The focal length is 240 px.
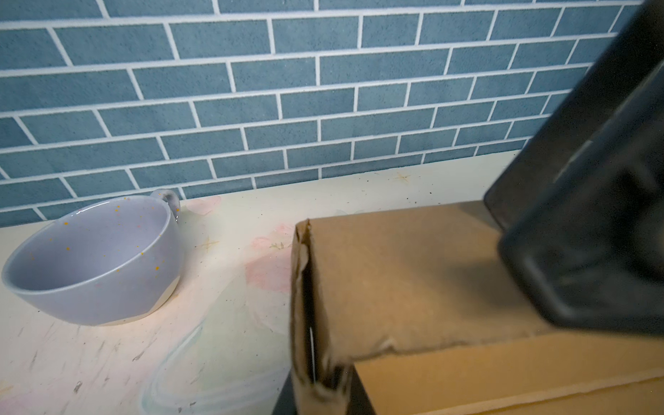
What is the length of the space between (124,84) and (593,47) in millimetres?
787

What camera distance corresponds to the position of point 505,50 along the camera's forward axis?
44.5cm

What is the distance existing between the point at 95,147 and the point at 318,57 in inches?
13.94

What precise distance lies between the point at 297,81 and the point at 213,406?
0.38 m

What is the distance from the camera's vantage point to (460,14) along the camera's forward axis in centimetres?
39.2

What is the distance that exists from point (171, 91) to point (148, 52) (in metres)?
0.04

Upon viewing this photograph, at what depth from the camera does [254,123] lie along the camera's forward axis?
39.5 cm

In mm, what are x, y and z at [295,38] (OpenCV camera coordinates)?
(-52, -219, 348)

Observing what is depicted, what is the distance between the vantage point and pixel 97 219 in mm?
242

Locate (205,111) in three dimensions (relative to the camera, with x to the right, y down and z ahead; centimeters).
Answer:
(-19.3, -13.5, 36.6)

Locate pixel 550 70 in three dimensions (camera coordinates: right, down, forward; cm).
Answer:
(40.9, -24.0, 49.0)

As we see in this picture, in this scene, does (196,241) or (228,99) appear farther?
(228,99)

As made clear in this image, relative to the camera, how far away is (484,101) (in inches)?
19.21

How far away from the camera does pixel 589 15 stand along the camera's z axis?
1.482 ft

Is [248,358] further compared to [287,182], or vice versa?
[287,182]

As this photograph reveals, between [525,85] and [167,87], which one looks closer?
[167,87]

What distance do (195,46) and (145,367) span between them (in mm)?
351

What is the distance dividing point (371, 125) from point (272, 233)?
0.26 metres

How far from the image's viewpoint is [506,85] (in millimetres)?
482

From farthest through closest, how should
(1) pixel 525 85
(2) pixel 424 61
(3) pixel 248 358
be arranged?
(1) pixel 525 85 → (2) pixel 424 61 → (3) pixel 248 358

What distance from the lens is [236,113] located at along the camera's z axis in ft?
1.25

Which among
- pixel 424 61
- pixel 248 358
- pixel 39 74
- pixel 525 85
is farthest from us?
pixel 525 85

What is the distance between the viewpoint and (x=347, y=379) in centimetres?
7.5
